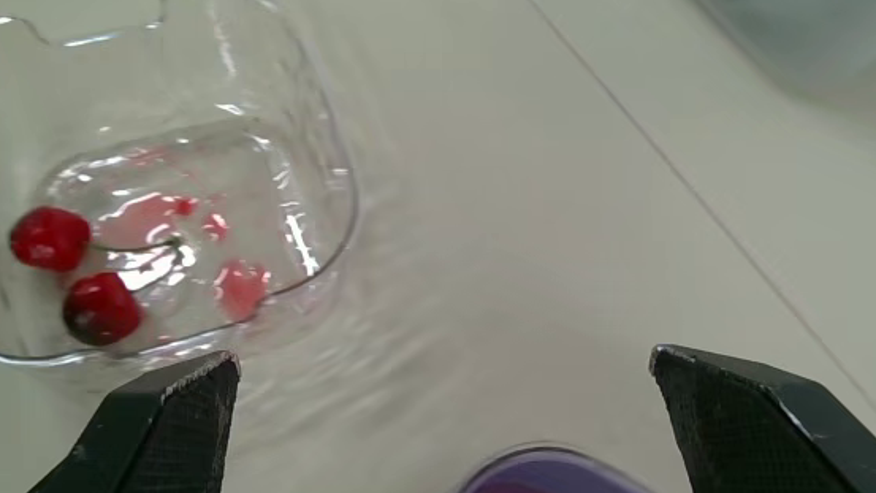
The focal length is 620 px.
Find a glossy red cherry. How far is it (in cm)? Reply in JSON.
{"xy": [51, 236], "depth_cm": 26.6}
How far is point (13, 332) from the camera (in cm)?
27.3
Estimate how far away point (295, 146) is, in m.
0.317
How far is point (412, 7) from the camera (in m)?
0.363
